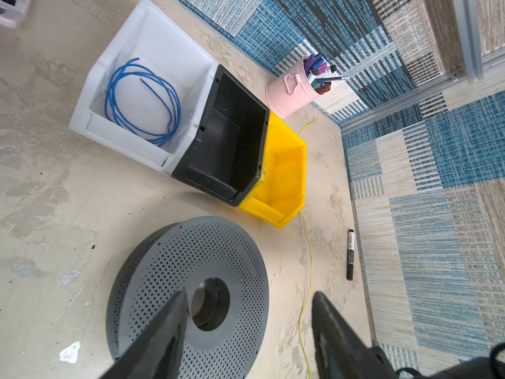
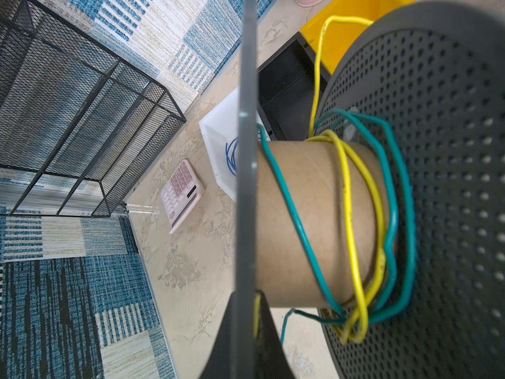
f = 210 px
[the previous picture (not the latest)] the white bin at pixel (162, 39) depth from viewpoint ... 12 inches.
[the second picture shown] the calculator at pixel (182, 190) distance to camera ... 20 inches.
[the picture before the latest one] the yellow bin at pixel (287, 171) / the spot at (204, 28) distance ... 13 inches.
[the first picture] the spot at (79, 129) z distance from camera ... 9 inches.
